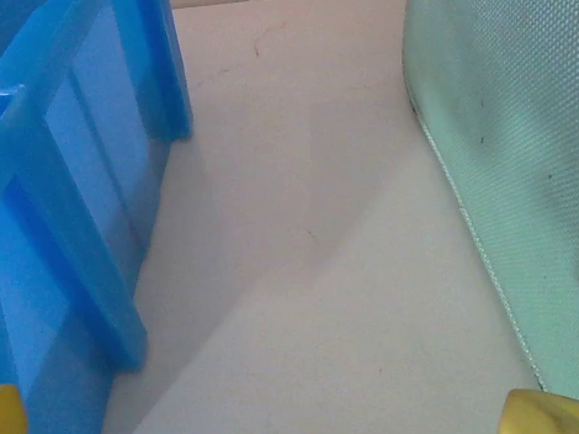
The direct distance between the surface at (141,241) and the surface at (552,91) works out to 16 cm.
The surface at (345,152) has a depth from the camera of 25 cm.
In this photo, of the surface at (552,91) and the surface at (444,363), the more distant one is the surface at (444,363).
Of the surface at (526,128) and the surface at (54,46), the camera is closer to the surface at (54,46).
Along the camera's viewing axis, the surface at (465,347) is 18 cm out.
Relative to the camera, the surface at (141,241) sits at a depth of 20 cm.
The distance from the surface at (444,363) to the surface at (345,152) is 12 cm.
